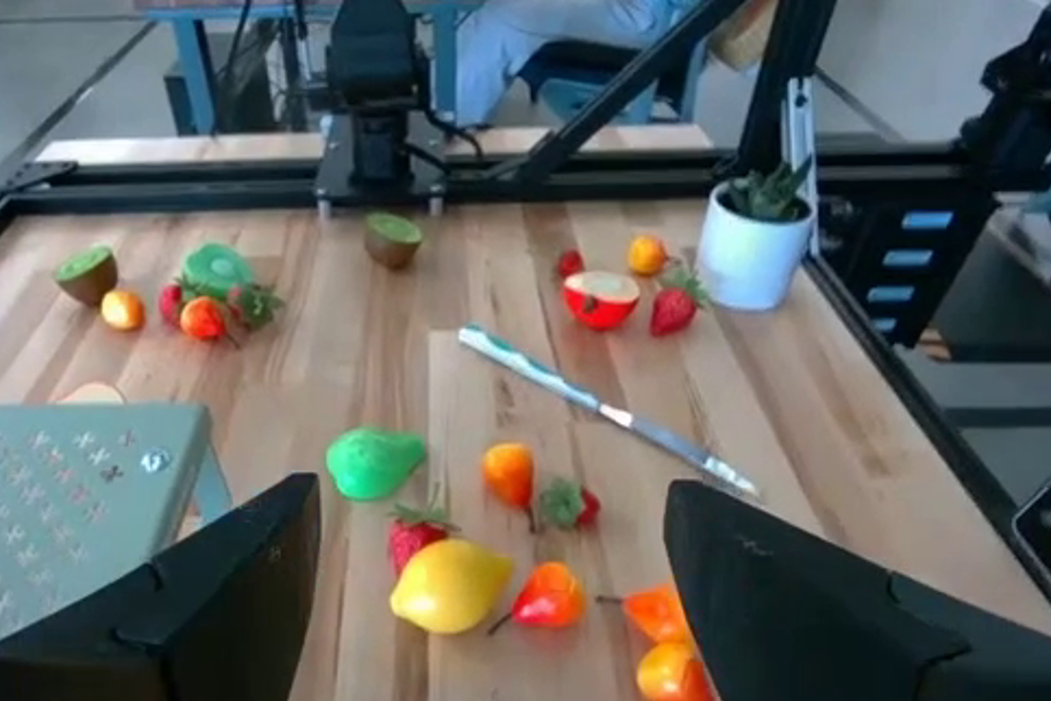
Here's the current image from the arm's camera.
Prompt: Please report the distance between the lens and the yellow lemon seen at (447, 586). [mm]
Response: 331 millimetres

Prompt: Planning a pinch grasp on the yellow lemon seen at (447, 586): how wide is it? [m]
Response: 0.050 metres

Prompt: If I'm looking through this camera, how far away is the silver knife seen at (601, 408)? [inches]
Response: 18.2 inches

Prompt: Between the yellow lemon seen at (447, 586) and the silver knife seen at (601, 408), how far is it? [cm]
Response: 18.6 centimetres

